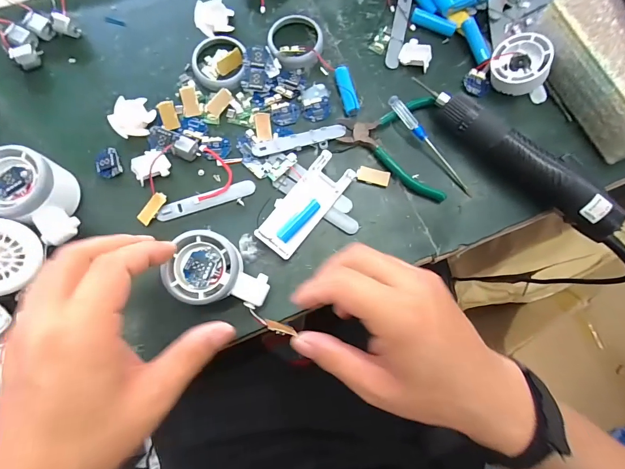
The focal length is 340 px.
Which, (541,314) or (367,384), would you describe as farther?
(541,314)

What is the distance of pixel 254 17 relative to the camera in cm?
37.6

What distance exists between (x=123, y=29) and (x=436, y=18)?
33.4cm

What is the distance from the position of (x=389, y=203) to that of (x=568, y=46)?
0.233 metres

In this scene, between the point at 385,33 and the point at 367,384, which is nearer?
the point at 367,384

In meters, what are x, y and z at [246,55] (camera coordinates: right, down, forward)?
(-0.067, -0.182, 0.351)

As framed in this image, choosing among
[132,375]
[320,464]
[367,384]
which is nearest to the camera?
[132,375]

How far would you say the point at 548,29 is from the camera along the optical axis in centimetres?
34.4

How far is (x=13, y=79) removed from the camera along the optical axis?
13.51 inches

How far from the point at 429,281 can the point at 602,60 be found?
0.299m

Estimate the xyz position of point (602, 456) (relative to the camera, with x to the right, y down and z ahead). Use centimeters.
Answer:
(22.8, 17.4, 27.1)

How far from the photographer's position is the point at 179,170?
0.337 m

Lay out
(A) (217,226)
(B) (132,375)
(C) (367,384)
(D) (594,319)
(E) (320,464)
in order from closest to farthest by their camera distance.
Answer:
(B) (132,375) < (C) (367,384) < (A) (217,226) < (E) (320,464) < (D) (594,319)

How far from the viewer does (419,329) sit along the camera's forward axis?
197 mm

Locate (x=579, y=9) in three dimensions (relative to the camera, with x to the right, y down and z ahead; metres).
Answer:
(0.257, -0.216, 0.332)

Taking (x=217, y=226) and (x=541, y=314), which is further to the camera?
(x=541, y=314)

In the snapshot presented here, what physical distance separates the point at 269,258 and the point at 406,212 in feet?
0.466

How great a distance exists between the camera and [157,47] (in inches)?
14.31

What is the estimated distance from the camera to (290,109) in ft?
1.162

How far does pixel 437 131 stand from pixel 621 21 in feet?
0.644

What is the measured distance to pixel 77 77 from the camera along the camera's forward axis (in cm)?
35.3

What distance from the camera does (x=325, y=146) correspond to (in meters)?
0.349

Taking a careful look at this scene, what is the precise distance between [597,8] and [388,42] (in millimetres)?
202
